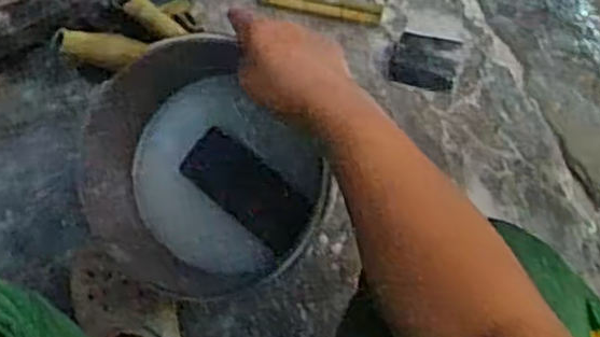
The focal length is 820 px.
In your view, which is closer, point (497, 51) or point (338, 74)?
point (338, 74)

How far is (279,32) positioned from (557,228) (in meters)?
0.406

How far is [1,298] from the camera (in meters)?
0.564

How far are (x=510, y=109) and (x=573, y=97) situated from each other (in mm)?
67

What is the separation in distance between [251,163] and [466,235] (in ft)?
1.137

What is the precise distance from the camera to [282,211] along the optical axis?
0.845m

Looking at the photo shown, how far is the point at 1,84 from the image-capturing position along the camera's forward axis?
99.8cm

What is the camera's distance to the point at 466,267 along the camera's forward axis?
0.524m

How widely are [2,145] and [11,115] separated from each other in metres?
0.039

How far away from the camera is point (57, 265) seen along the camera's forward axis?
3.072 ft

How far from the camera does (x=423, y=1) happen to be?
0.923 m

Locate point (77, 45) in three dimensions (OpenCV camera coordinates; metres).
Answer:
(-0.228, -0.125, 0.839)

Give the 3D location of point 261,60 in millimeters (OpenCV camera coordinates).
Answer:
(-32, -87, 670)

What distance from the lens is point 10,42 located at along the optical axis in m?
0.908

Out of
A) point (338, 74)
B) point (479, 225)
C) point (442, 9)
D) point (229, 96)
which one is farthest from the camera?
point (442, 9)

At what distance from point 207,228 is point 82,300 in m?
0.190

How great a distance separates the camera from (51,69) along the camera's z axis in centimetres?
98.5

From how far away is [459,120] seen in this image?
2.947 ft

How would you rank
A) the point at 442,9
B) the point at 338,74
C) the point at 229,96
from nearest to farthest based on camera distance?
the point at 338,74
the point at 229,96
the point at 442,9

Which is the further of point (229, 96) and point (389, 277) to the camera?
point (229, 96)

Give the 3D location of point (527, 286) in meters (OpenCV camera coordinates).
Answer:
(0.141, 0.074, 0.510)

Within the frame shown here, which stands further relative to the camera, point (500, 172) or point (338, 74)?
point (500, 172)

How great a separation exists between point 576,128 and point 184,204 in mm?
422
